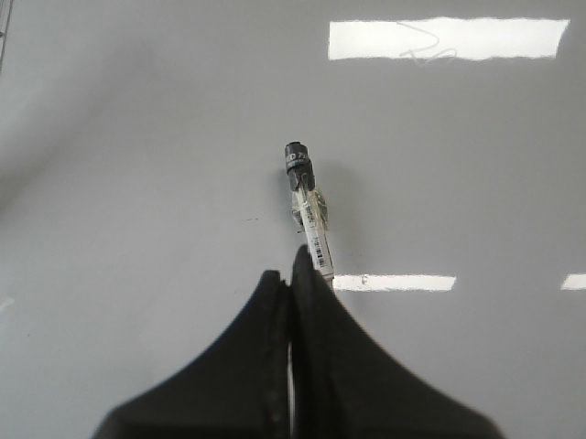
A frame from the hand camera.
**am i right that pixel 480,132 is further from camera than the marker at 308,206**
yes

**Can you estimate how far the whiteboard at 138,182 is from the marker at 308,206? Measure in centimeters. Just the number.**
15.1

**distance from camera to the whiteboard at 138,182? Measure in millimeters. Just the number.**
388

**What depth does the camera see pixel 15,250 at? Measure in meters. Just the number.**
0.371

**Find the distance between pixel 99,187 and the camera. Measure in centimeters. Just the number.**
38.5

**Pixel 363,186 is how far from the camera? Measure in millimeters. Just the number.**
391

